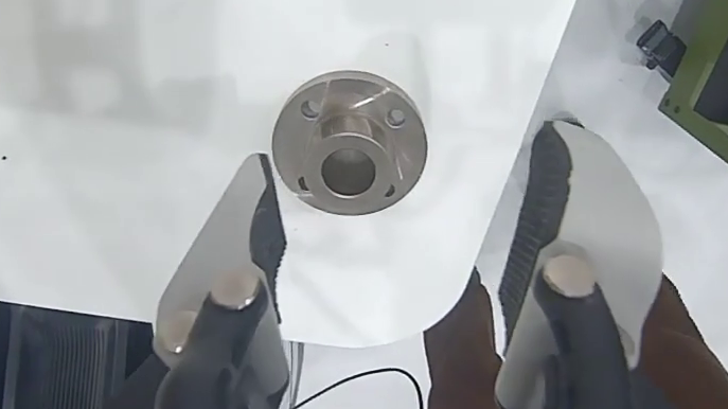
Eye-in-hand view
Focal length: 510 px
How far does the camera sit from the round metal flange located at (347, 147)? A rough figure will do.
Somewhere near 17 centimeters.
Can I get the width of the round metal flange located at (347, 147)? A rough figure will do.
Roughly 6 centimeters.
